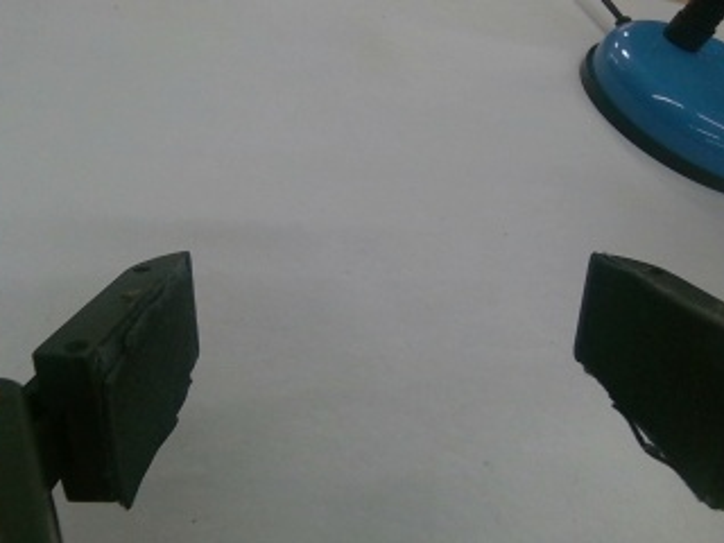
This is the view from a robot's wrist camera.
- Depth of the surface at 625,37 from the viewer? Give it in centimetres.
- About 29.3 cm from the camera.
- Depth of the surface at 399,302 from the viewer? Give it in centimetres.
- About 16.2 cm from the camera.
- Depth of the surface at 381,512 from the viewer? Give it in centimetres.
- About 12.3 cm from the camera.
